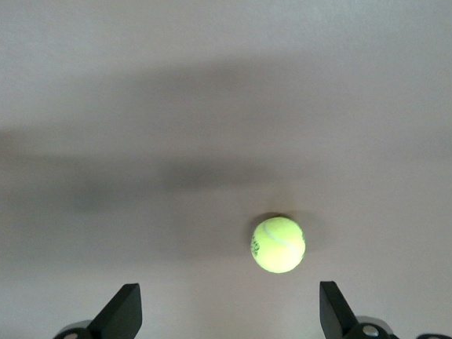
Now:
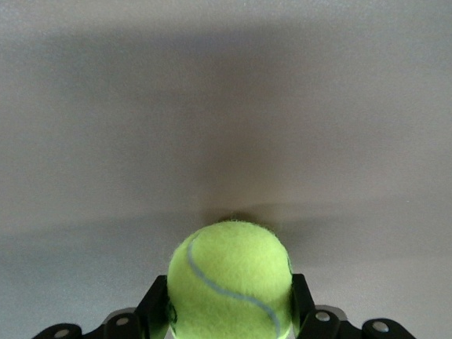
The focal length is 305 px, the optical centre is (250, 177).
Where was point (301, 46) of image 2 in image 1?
[310, 153]
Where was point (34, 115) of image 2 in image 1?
[208, 174]
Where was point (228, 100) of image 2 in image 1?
[283, 170]
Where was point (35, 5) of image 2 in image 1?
[219, 140]
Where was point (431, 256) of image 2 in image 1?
[369, 234]
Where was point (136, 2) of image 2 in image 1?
[253, 139]
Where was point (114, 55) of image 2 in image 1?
[243, 155]
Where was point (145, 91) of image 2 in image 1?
[252, 167]
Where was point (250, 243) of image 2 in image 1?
[288, 225]
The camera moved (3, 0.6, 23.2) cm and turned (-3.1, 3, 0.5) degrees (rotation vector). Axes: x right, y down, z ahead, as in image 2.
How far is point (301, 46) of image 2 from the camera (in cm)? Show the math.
Match in image 1: (310, 153)
Lens distortion: small
Corrected for the turn = (310, 153) rotated by (3.1, -3, -0.5) degrees = (294, 136)
Disparity in y = 136 - 46 = 90 px
Pixels from centre = 136 - 177 = -41 px
Depth = (focal length * move down - pixels from centre * move ahead) / disparity = (305 * 0.6 - (-41) * 23.2) / 90 = (183 - (-951.2)) / 90 = 1134.2 / 90 = 12.6 cm
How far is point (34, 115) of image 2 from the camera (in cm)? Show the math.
Match in image 1: (208, 174)
Lens distortion: small
Corrected for the turn = (208, 174) rotated by (3.1, -3, -0.5) degrees = (191, 158)
Disparity in x = 191 - 34 = 157 px
Pixels from centre = 191 - 250 = -59 px
Depth = (focal length * move right - pixels from centre * move ahead) / disparity = (305 * 3 - (-59) * 23.2) / 157 = (915 - (-1368.8)) / 157 = 2283.8 / 157 = 14.5 cm
